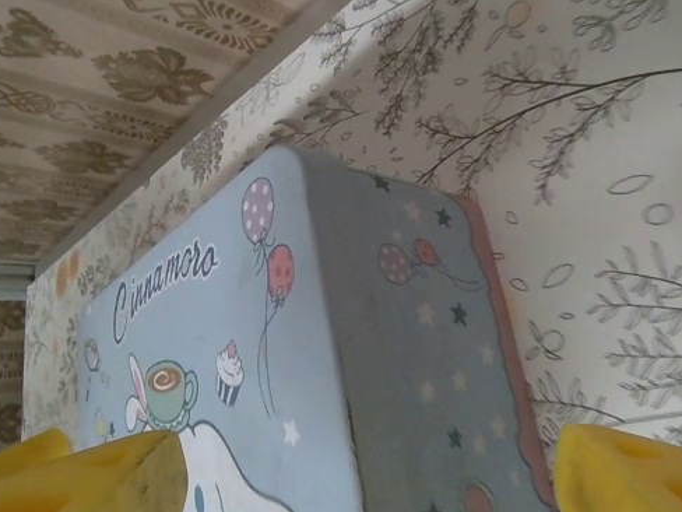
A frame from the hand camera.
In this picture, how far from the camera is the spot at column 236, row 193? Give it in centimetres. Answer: 15.1 cm
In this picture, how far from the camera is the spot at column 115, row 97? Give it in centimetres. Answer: 37.1 cm
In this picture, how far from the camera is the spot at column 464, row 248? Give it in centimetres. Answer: 16.6 cm
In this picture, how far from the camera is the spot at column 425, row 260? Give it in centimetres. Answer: 15.0 cm
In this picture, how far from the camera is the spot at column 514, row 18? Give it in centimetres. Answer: 17.5 cm
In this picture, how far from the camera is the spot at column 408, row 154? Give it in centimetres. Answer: 20.7 cm
